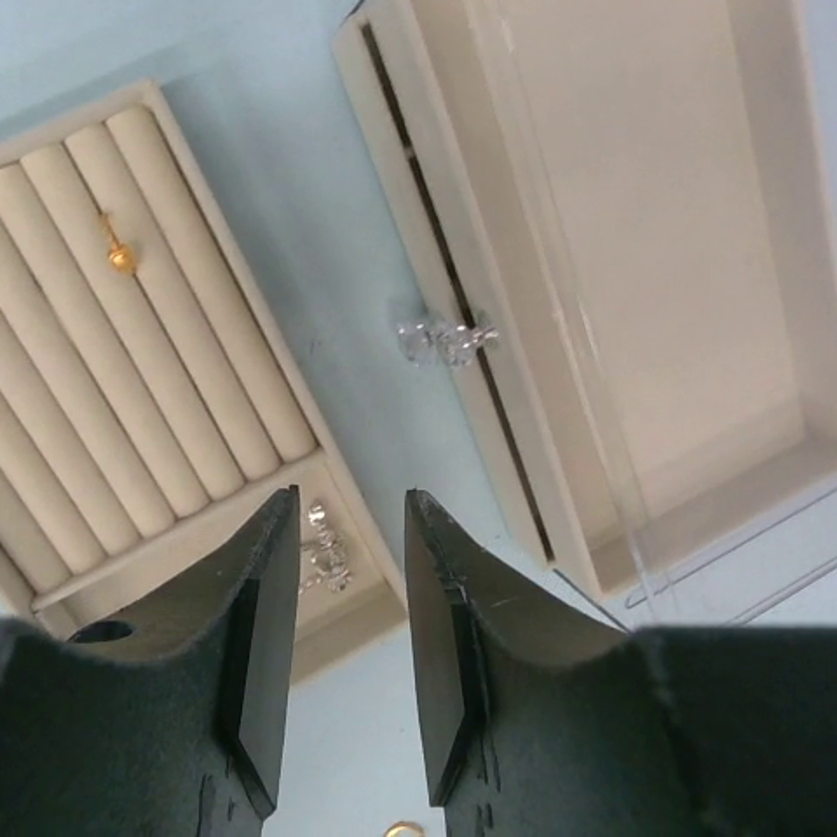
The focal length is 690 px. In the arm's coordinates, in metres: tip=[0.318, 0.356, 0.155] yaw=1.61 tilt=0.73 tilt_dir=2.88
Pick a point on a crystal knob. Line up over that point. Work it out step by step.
Crystal knob: at (428, 344)
Spot straight below the gripper: (274, 408)
Gap right in the image ~ 0.058 m
Gap up in the image ~ 0.024 m
Image right, in the arm's axes = (cos(yaw), sin(yaw)) = (cos(1.61), sin(1.61)) = (-0.039, 0.999)
Image up, in the arm's axes = (-sin(yaw), cos(yaw)) = (-0.999, -0.039)
Move = gap right * image right + gap up * image up = 0.058 * (-0.039, 0.999) + 0.024 * (-0.999, -0.039) = (-0.026, 0.057) m
Goal = tip + move = (0.318, 0.356) + (-0.026, 0.057) = (0.292, 0.413) m
Distance to move = sqrt((-0.026)**2 + 0.057**2) = 0.063 m
Lined up before the move (within 0.02 m)? 0.063 >= 0.02, so no
